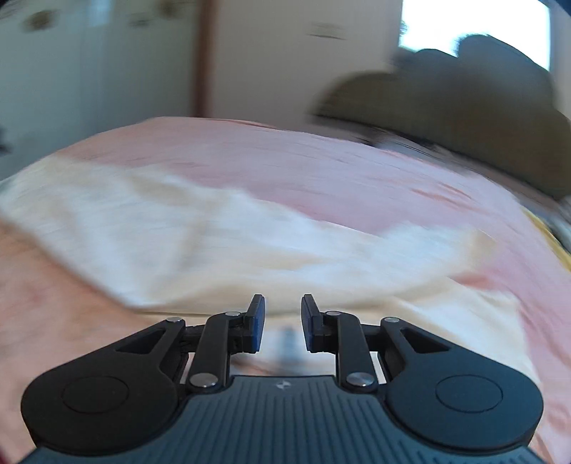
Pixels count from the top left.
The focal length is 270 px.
In three-dimensional space, how far apart are the olive pillow near <464, 118> and the pink bed cover near <321, 168>?
1) 139.5 inches
2) 80.8 inches
3) 27.1 inches
4) 46.8 inches
4
Find the distance between the point at <335, 161> and the camera.
1) 21.6 inches
2) 9.9 inches
1
Depth of the pink bed cover near <321, 168> from the viewer?
1) 8.9 inches
2) 19.7 inches
3) 5.9 inches
4) 13.2 inches
2
Tell me the distance from the viewpoint to the cream pants near <232, 243>.
1) 9.7 inches
2) 20.3 inches
3) 89.1 inches
4) 42.5 inches
1
